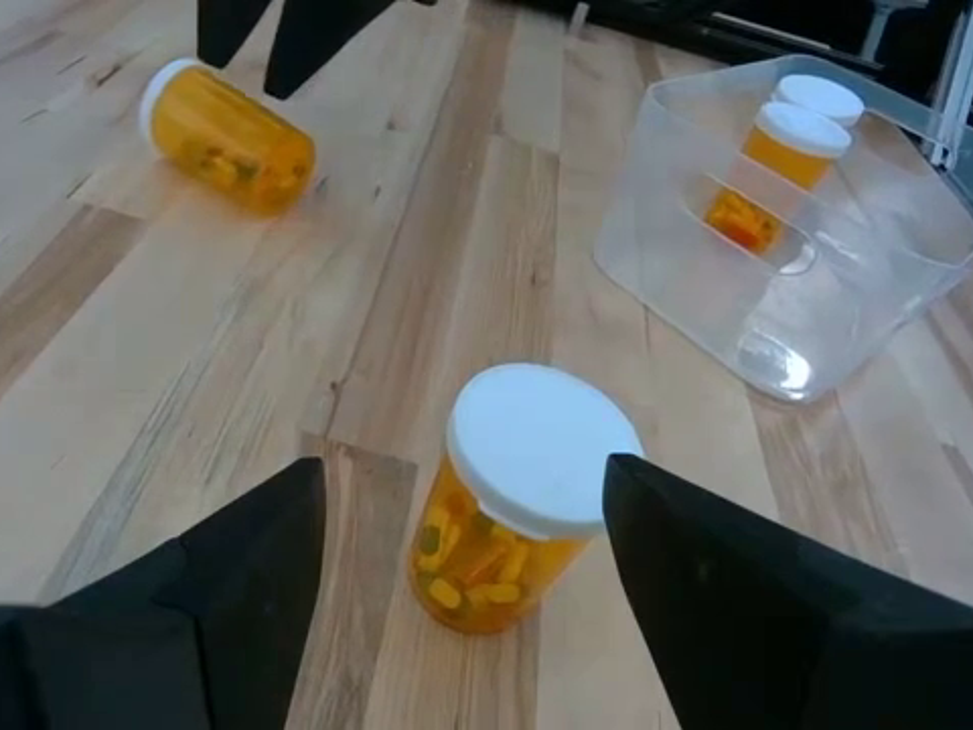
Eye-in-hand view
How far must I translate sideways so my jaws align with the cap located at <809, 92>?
0.202 m to the right

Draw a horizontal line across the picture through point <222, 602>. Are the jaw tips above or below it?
above

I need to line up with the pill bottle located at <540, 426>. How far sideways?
0.020 m to the right

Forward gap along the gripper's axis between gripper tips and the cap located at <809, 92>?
0.284 m

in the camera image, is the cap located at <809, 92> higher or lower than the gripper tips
higher

